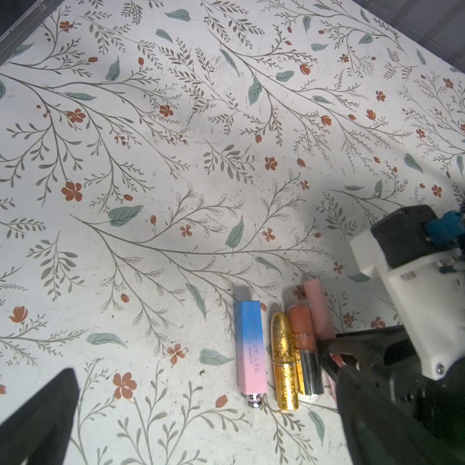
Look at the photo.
Q: How far left or right of the fingertips is the gold lipstick at (283,352) in cm?
A: That's 6.9 cm right.
Q: Along the gripper's pointing direction, how far is the fingertip plane from the gold lipstick at (283,352) in cm?
A: About 9.6 cm along the axis.
